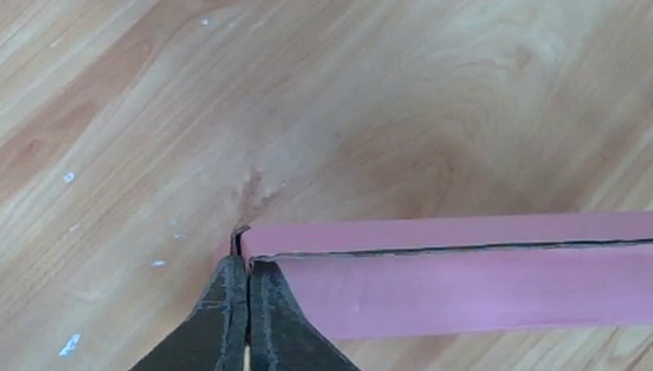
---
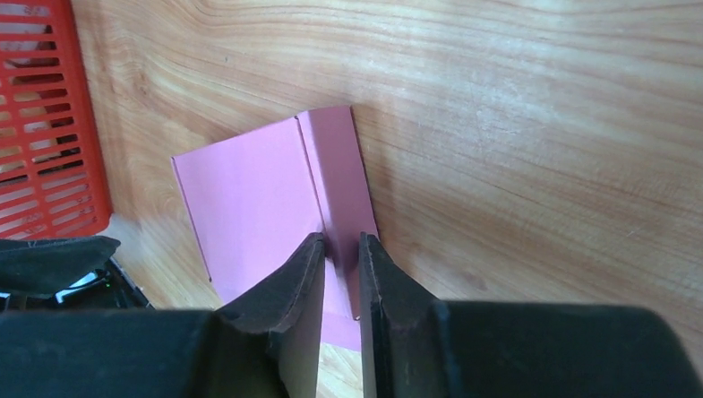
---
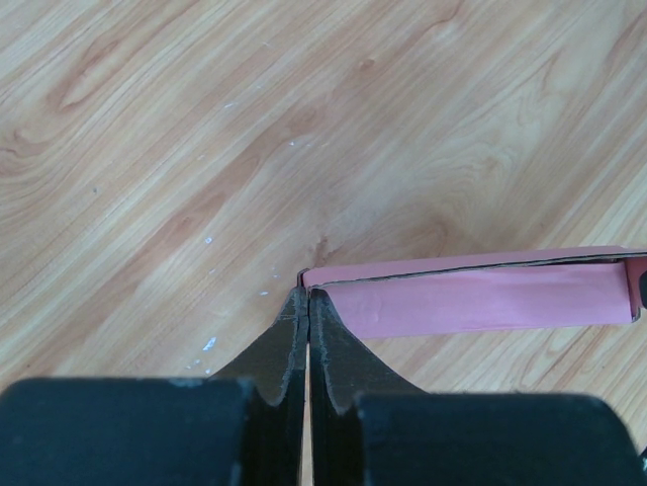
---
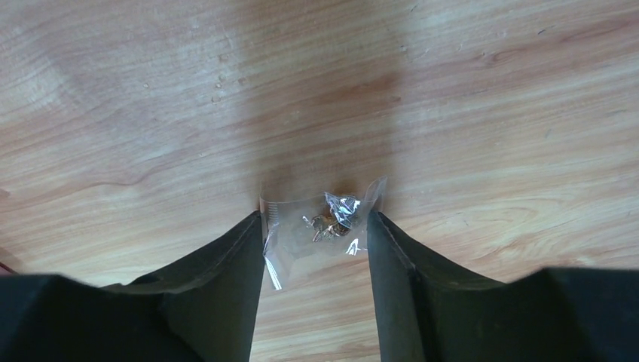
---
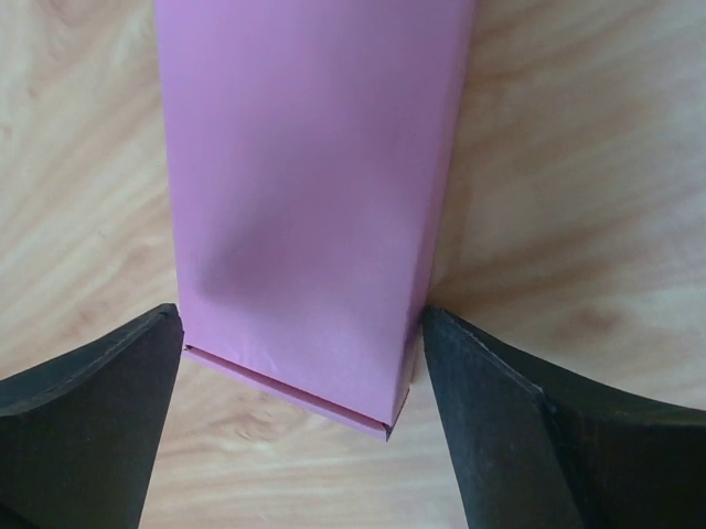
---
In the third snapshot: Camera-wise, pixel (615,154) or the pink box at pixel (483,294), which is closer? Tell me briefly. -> Looks like the pink box at pixel (483,294).
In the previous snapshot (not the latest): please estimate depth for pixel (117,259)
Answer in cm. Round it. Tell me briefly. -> Close to 17 cm.
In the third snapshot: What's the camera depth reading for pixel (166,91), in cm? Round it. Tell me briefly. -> Maybe 24 cm.
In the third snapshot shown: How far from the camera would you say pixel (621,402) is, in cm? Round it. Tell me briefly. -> 24 cm from the camera.
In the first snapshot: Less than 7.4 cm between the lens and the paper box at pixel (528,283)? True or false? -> false
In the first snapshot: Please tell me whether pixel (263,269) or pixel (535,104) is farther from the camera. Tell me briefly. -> Pixel (535,104).
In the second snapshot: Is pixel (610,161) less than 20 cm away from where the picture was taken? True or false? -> true
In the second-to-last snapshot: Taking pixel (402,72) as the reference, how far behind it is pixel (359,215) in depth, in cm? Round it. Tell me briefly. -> 4 cm more distance.
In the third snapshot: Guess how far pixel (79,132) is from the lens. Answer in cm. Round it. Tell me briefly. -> Estimated at 23 cm.
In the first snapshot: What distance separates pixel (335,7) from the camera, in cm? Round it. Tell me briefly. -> 25 cm from the camera.
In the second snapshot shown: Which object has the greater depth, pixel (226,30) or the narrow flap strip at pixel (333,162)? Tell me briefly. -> Pixel (226,30) sits farther back.
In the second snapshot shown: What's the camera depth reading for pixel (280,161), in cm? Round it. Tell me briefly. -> Approximately 15 cm.
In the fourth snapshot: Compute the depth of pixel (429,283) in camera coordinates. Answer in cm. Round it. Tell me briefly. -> Its depth is about 6 cm.
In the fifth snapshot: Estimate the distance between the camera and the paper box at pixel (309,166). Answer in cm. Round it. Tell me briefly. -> 13 cm or so.
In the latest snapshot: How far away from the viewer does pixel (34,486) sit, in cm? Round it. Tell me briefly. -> Its depth is about 7 cm.
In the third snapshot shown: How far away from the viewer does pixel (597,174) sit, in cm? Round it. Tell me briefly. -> Looks like 26 cm.
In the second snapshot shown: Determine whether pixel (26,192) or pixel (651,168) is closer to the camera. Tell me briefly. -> Pixel (651,168), I think.
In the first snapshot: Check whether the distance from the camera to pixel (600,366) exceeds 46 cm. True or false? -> false
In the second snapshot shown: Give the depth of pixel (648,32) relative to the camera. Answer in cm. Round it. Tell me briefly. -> Maybe 9 cm.
